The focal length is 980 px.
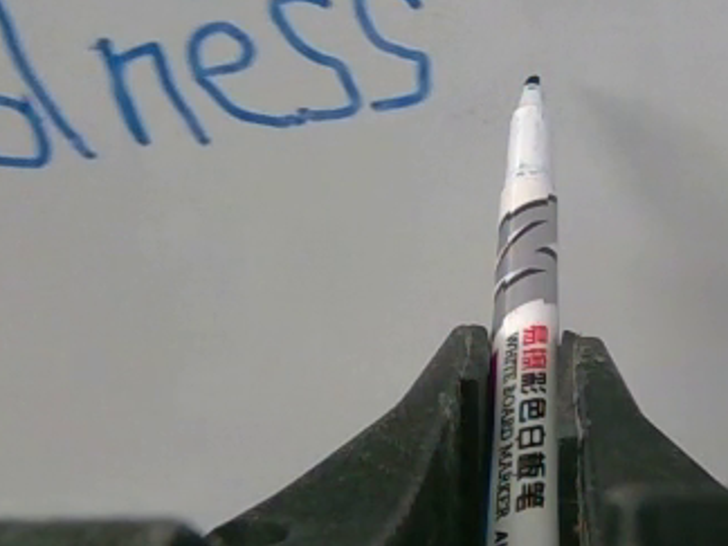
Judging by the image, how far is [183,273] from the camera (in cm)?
24.8

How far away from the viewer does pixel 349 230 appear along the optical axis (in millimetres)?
238

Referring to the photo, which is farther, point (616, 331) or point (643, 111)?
point (616, 331)

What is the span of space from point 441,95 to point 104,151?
7.5 centimetres

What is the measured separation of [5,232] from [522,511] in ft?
0.55

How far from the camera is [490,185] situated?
22.8cm

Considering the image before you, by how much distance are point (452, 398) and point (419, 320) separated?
0.454ft

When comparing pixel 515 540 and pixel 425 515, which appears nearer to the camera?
pixel 425 515

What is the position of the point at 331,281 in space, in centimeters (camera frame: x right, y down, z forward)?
(-0.7, 0.2, 24.8)

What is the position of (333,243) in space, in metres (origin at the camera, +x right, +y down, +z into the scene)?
(-0.006, -0.007, 0.241)

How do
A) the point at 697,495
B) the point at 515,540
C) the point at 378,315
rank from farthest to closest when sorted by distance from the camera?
the point at 378,315 → the point at 515,540 → the point at 697,495

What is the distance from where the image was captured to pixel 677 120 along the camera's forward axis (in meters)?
0.21

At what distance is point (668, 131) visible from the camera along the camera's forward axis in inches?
8.51

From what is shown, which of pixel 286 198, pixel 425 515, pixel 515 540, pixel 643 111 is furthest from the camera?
pixel 286 198

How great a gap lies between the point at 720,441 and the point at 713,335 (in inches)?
1.70

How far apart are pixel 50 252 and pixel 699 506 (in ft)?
0.75

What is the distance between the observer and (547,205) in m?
0.15

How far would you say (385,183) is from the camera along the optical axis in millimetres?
229

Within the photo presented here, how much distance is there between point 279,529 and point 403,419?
3.2 cm

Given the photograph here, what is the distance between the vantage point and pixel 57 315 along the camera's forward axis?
0.26m

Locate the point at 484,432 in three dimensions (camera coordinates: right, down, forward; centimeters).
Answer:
(1.5, 2.0, 12.3)

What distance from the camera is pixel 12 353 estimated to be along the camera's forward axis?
266 mm

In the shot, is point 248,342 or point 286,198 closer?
point 286,198
